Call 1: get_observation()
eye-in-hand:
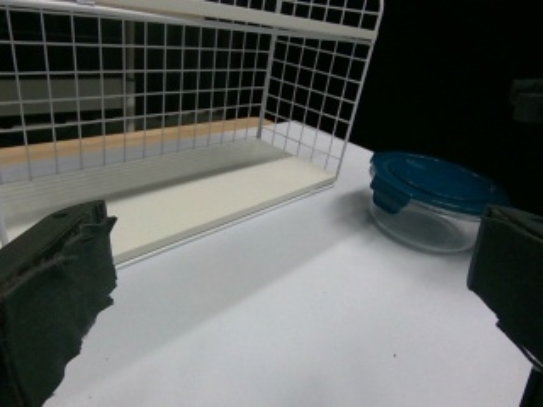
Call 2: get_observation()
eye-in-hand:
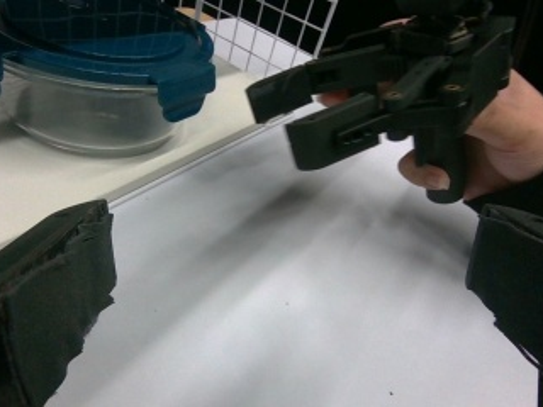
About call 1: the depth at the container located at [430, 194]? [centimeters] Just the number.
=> 38.8
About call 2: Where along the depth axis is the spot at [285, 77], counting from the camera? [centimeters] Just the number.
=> 22.7
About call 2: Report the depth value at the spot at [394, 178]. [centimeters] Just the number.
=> 36.6
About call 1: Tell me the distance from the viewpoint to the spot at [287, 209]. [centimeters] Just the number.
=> 43.5
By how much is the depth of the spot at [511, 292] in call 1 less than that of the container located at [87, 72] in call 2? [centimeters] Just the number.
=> 11.6
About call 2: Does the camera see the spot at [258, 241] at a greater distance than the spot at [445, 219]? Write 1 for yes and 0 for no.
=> 0
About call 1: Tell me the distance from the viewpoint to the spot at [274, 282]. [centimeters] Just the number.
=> 31.6
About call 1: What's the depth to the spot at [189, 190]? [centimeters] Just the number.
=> 40.2
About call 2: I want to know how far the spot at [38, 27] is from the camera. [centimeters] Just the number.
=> 20.4
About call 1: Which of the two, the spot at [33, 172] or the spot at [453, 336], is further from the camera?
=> spot at [33, 172]
